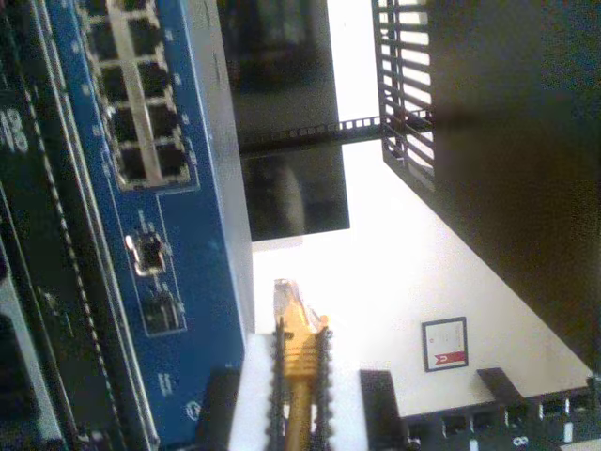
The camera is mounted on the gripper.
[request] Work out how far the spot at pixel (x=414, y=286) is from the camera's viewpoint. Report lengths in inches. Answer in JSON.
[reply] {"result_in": 121.0}
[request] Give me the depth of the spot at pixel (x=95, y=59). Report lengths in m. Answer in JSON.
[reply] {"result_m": 0.195}
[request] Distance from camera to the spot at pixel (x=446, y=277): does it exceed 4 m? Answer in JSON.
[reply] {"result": false}
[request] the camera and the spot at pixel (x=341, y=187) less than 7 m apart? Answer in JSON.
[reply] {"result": true}
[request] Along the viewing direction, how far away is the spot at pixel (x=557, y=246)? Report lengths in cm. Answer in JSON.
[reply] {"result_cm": 26.8}
